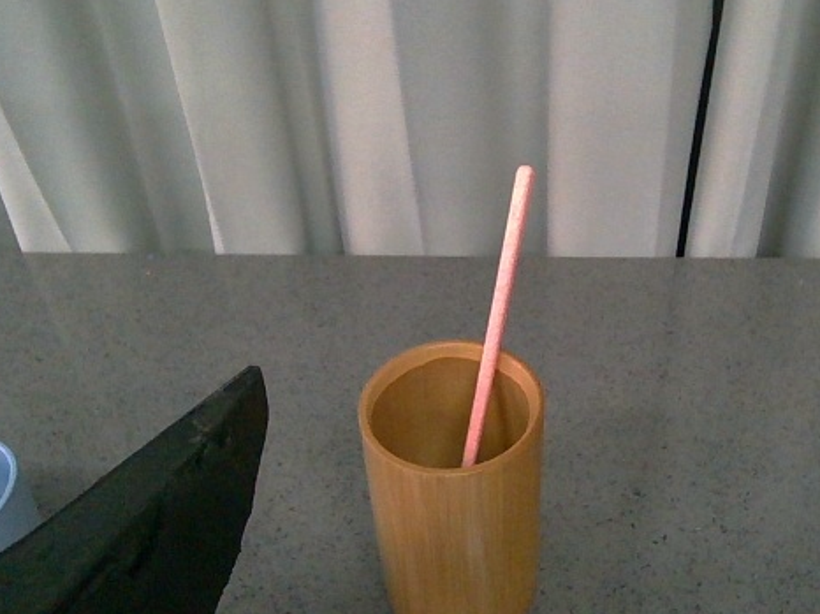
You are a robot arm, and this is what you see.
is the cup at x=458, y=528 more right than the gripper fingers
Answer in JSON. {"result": false}
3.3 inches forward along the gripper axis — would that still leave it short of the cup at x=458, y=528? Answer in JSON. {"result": true}
